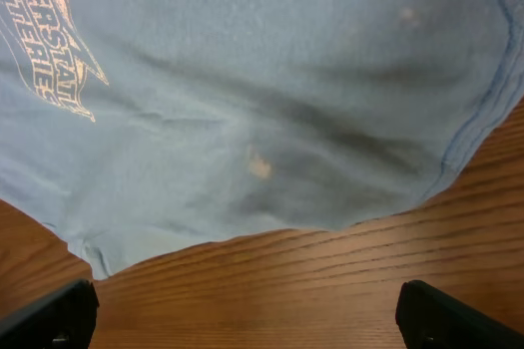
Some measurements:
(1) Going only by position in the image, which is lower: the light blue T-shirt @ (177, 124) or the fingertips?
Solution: In the image, the fingertips appear lower than the light blue T-shirt @ (177, 124).
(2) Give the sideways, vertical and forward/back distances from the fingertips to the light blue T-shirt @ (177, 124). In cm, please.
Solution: 4.6 centimetres left, 1.6 centimetres up and 13.2 centimetres forward in the gripper frame.
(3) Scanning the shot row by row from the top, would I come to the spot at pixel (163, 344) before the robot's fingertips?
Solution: No.
